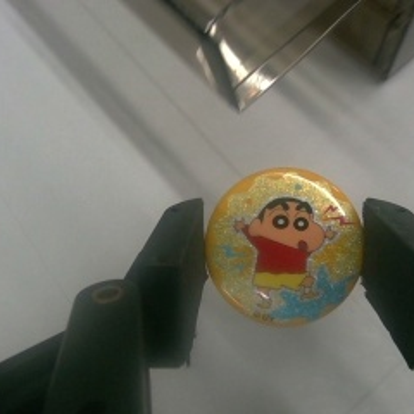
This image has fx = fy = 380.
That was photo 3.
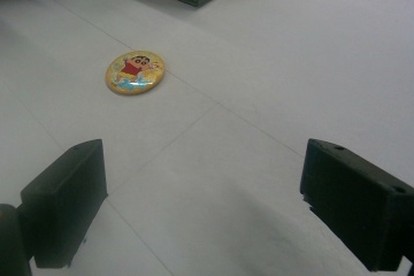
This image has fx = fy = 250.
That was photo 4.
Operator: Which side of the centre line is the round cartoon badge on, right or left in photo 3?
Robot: Right.
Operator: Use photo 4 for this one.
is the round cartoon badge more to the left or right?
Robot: Left.
